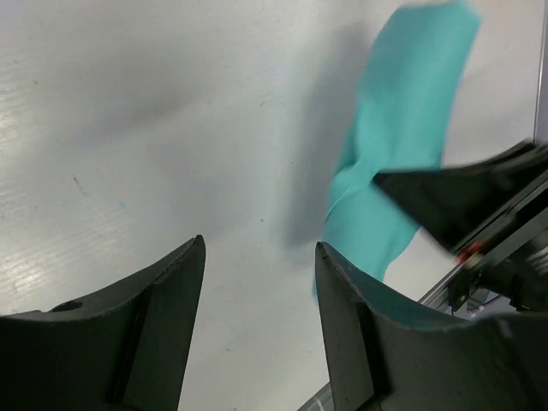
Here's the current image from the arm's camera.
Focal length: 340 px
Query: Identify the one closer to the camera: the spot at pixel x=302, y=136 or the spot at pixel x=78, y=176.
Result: spot at pixel x=78, y=176
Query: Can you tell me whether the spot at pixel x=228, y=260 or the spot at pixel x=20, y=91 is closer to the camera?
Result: spot at pixel x=20, y=91
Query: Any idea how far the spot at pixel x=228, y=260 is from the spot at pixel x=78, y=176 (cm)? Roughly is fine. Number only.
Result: 15
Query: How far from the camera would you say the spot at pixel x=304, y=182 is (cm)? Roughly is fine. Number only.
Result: 35
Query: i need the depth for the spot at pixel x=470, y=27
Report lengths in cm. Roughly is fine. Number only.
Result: 23
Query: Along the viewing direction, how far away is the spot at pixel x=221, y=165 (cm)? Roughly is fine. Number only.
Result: 29
